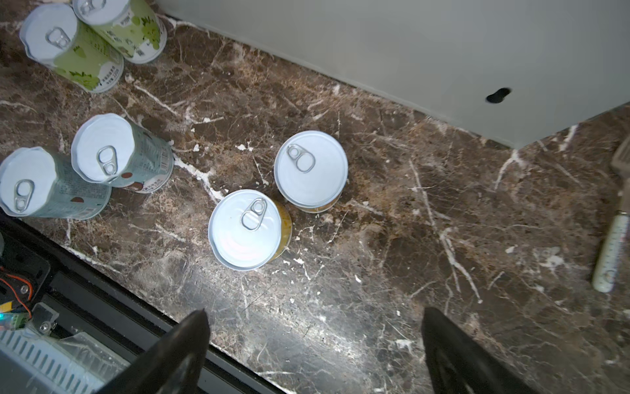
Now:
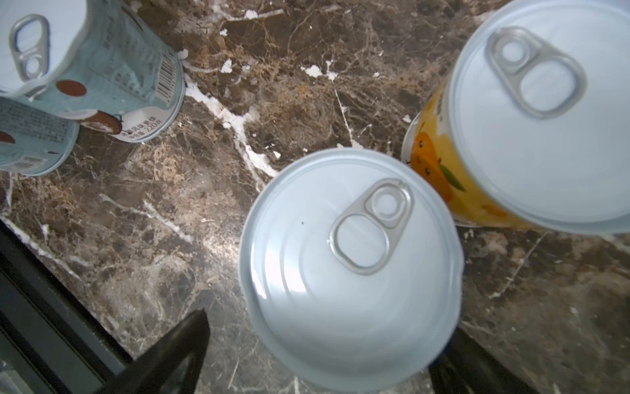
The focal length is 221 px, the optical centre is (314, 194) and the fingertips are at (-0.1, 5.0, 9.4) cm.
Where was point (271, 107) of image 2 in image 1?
[221, 167]
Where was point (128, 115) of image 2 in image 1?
[147, 181]
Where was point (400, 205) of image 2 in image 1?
[263, 206]
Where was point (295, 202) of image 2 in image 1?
[227, 211]
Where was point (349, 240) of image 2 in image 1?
[247, 221]
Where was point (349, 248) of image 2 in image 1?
[247, 223]
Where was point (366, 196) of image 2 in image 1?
[251, 205]
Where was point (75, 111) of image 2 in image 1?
[124, 184]
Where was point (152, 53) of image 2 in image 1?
[157, 149]
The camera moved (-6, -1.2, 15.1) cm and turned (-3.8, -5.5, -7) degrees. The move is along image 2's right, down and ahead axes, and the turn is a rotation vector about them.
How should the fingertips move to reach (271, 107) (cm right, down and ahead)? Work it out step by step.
In image 1: (221, 167)
Lens distortion: small, but non-square pixels can throw off triangulation
Depth by eye ≈ 14.9 cm
Right of the camera ≈ -2.9 cm
Down from the camera ≈ -5.5 cm
From the fingertips = (right, down, depth) − fingertips = (-2.9, -5.5, 14.9) − (-0.1, 5.0, 9.4) = (-2.8, -10.5, 5.5) cm
Between the fingers? no
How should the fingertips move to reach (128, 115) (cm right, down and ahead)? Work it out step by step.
In image 1: (147, 181)
Lens distortion: small
Corrected for the turn = (147, 181) rotated by (3.8, 5.5, 7) degrees = (180, 150)
Parallax in x = 180 − 128 = 52 px
Pixels from centre = 180 − 314 = -134 px
Depth = (focal length × move right − pixels from centre × move ahead) / parallax = (221 × (-6) − (-134) × 15.1) / 52 = (-1326 − (-2023.4)) / 52 = 697.4 / 52 = 13.4 cm
Right of the camera ≈ -11.4 cm
Down from the camera ≈ -4.5 cm
From the fingertips = (right, down, depth) − fingertips = (-11.4, -4.5, 13.4) − (-0.1, 5.0, 9.4) = (-11.3, -9.5, 4.0) cm
Between the fingers? no
